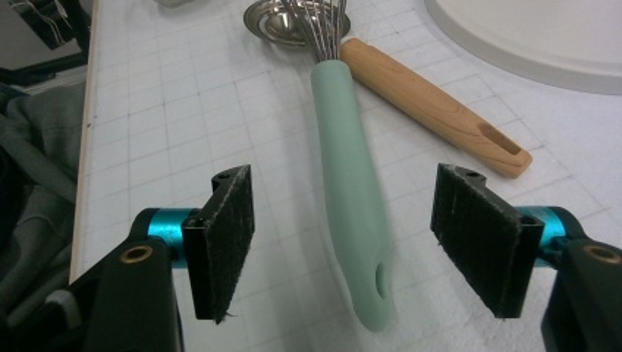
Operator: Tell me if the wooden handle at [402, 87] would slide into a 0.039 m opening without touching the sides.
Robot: yes
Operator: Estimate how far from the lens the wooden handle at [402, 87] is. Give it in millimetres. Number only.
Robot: 170
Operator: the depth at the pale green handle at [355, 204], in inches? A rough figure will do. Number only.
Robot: 5
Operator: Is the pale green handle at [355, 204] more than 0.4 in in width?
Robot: yes
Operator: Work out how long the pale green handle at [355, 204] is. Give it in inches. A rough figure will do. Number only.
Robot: 5
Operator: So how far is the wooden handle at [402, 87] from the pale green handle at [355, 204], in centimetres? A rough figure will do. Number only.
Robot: 8
